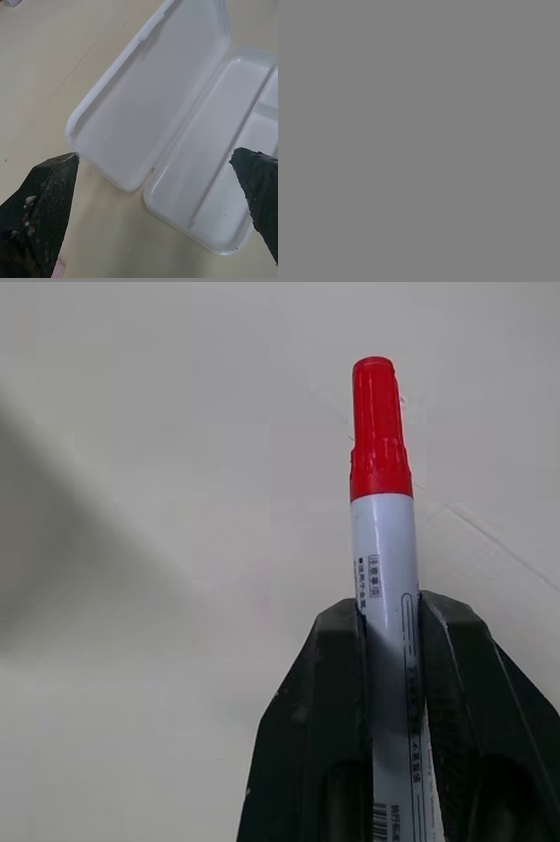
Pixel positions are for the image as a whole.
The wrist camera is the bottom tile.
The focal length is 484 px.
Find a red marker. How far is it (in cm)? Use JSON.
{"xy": [380, 511], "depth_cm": 9.4}
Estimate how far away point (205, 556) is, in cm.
18.2
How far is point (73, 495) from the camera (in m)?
0.18
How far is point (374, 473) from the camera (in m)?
0.10
